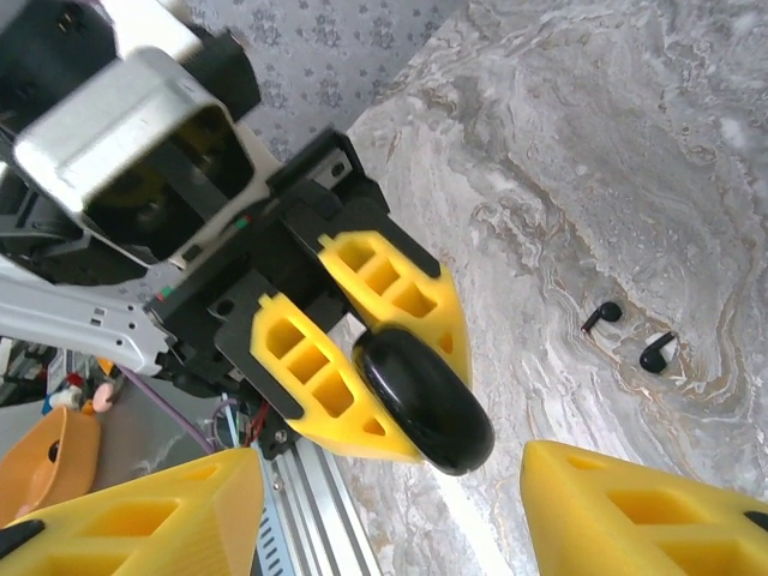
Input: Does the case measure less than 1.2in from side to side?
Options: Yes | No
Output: Yes
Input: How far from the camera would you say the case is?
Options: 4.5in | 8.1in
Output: 4.5in
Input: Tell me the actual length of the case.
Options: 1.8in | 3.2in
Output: 1.8in
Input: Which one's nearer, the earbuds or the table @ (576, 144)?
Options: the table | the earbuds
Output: the earbuds
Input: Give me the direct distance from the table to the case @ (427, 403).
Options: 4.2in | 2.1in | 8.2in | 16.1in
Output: 16.1in
